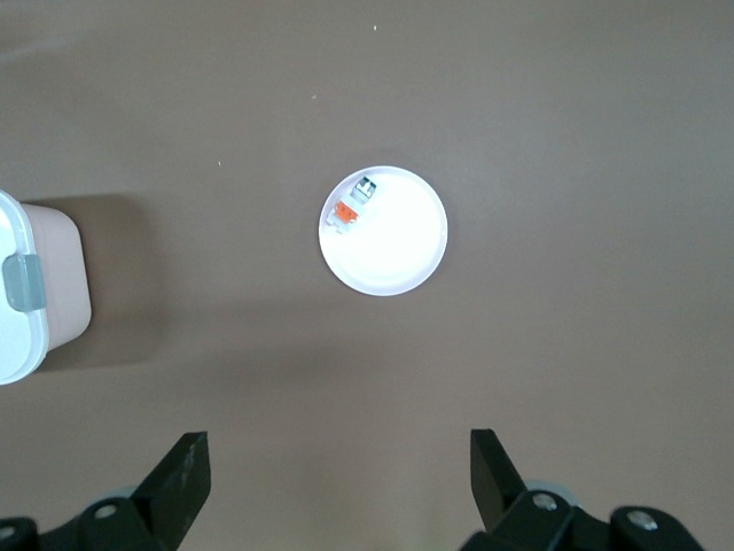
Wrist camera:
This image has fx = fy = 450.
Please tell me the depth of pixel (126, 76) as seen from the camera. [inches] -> 24.9 in from the camera.
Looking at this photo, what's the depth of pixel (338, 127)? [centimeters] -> Looks like 63.7 cm.
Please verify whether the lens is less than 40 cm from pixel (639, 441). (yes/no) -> no
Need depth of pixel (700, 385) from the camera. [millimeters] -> Roughly 671 mm.
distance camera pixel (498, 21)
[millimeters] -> The camera is 619 mm from pixel (498, 21).
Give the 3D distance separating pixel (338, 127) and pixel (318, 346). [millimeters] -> Just about 321 mm.
